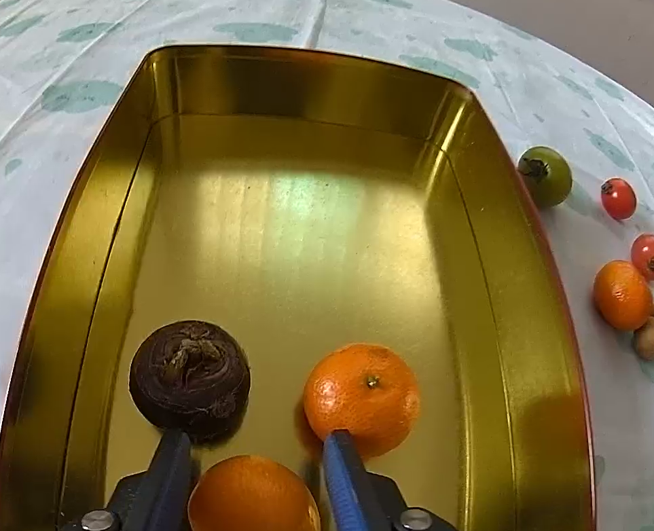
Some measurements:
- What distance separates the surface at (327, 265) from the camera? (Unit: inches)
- Maybe 7.2 inches.
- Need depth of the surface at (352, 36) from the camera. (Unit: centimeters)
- I'd estimate 33.5 centimeters.
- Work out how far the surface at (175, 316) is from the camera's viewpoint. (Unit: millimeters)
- The camera is 155 millimeters from the surface at (175, 316).
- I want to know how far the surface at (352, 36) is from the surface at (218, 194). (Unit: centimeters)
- The distance is about 23.5 centimeters.
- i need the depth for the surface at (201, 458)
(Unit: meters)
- About 0.127 meters.
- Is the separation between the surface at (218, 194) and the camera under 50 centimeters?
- Yes.
